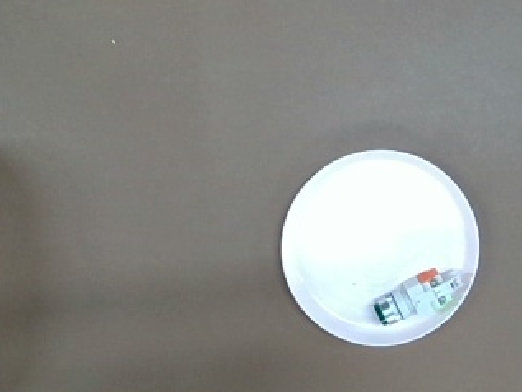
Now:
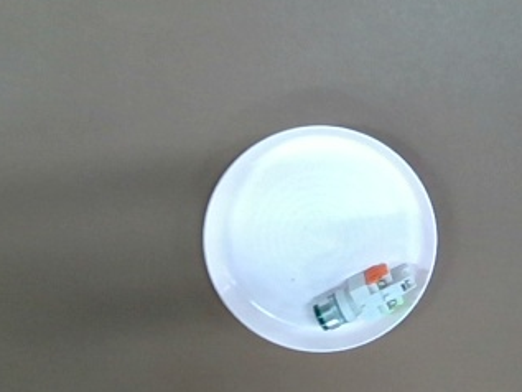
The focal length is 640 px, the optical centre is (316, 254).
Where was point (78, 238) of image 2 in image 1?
[172, 247]
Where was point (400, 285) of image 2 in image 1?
[450, 284]
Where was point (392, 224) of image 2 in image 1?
[441, 234]
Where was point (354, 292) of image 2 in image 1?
[411, 289]
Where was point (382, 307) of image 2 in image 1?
[434, 303]
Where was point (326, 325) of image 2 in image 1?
[386, 320]
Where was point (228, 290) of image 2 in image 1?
[300, 291]
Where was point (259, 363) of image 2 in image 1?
[324, 359]
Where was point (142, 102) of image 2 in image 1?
[233, 133]
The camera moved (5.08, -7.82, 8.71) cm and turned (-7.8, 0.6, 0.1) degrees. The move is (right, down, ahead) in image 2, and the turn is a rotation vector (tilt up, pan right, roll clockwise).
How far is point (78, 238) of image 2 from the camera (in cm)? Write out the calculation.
In image 1: (172, 247)
Lens distortion: small
With the camera's turn undone = (172, 247) rotated by (7.8, -0.6, -0.1) degrees = (163, 159)
Parallax in x = 163 − 78 = 85 px
Pixels from centre = 163 − 316 = -153 px
Depth = (focal length × move right − pixels from centre × move ahead) / parallax = (640 × 5.08 − (-153) × 8.71) / 85 = (3251.2 − (-1332.63)) / 85 = 4583.83 / 85 = 53.9 cm
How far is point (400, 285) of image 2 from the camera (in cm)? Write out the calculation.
In image 1: (450, 284)
Lens distortion: small
With the camera's turn undone = (450, 284) rotated by (7.8, -0.6, -0.1) degrees = (443, 196)
Parallax in y = 196 − 285 = -89 px
Pixels from centre = 196 − 254 = -58 px
Depth = (focal length × move down − pixels from centre × move ahead) / parallax = (640 × (-7.82) − (-58) × 8.71) / (-89) = (-5004.8 − (-505.18)) / (-89) = -4499.62 / (-89) = 50.6 cm
